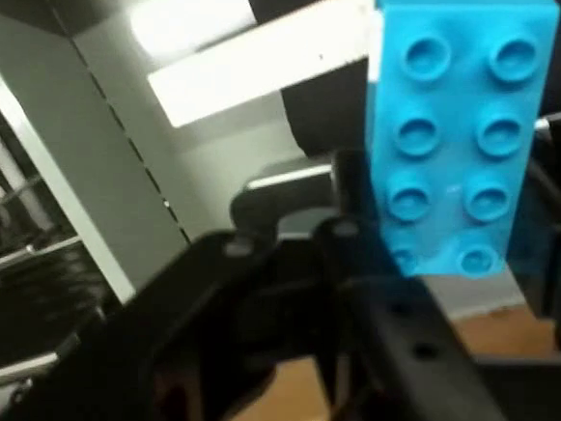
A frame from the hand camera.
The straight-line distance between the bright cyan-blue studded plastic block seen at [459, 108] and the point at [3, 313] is 460 millimetres.
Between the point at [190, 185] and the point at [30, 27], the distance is 113 millimetres.
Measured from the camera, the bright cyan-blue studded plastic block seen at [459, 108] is 142 millimetres away.
